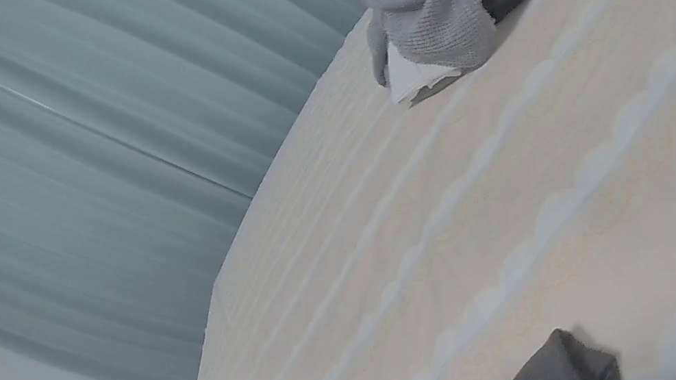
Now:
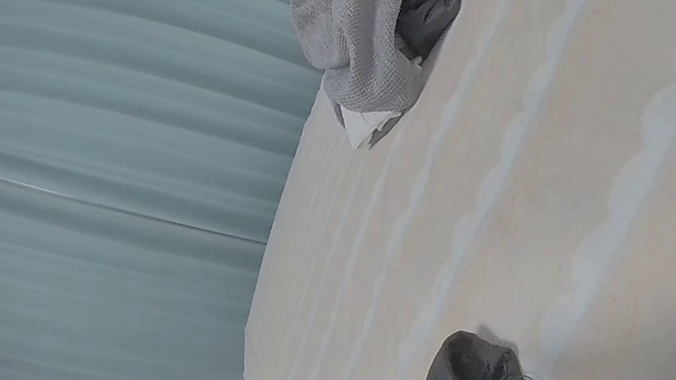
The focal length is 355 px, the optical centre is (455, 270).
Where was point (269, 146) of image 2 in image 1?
[272, 96]
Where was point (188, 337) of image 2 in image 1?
[153, 280]
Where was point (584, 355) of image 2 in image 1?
out of view
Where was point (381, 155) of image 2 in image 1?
[428, 113]
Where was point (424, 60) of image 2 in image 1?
[499, 22]
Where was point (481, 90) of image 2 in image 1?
[585, 60]
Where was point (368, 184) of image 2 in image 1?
[405, 143]
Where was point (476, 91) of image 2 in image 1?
[576, 61]
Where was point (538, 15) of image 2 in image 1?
[665, 0]
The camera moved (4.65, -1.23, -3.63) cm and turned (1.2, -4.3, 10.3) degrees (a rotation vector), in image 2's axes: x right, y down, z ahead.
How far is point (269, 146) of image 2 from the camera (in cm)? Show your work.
Match in image 1: (272, 96)
Lens distortion: too large to triangulate
Depth ≈ 131.0 cm
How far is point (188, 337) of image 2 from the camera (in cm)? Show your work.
Match in image 1: (153, 280)
Lens distortion: too large to triangulate
Depth ≈ 157.1 cm
